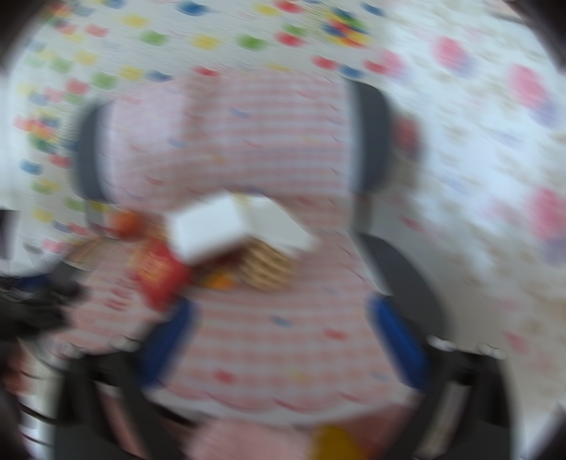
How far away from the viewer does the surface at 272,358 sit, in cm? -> roughly 24.0cm
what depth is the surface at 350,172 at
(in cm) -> roughly 43.9cm
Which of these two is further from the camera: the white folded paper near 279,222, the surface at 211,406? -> the white folded paper near 279,222
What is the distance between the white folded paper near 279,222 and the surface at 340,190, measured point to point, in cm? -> roughly 18.8cm
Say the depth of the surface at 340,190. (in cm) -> roughly 45.3cm
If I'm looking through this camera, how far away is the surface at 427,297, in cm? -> roughly 30.2cm
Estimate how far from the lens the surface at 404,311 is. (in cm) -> roughly 28.9cm
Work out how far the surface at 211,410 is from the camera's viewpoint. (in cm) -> roughly 18.5cm
